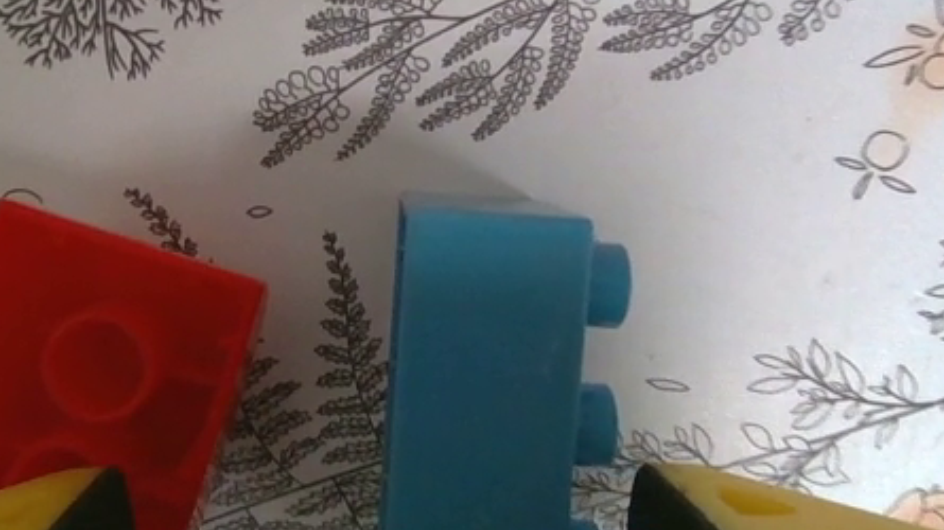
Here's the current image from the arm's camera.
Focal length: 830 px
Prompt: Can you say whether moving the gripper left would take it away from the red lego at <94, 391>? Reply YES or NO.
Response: NO

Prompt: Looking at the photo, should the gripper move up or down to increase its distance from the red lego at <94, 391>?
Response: down

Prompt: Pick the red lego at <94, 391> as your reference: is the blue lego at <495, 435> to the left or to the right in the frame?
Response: right

